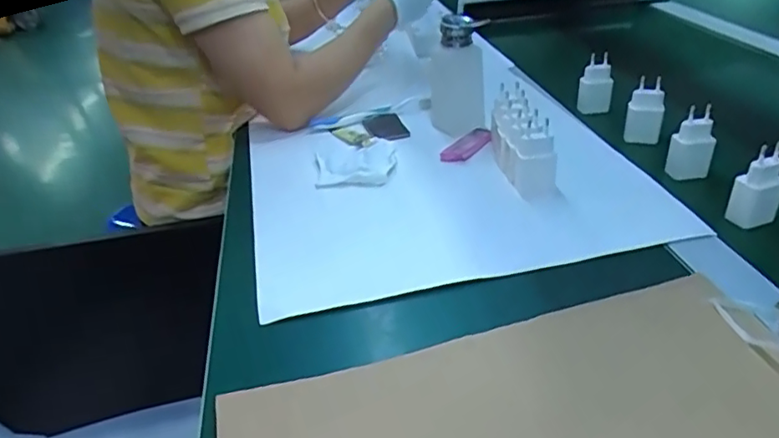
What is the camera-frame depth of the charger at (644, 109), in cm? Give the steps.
Edge pixels: (643, 75), (633, 143)
Physical span across the line of sight ~ 8.6 cm
Span in the image = sqrt((643 - 633)**2 + (143 - 75)**2) = 69 px
Focal length ~ 580 px
Depth = focal length * physical span / span in the image = 580 * 8.6 / 69 = 72.3 cm
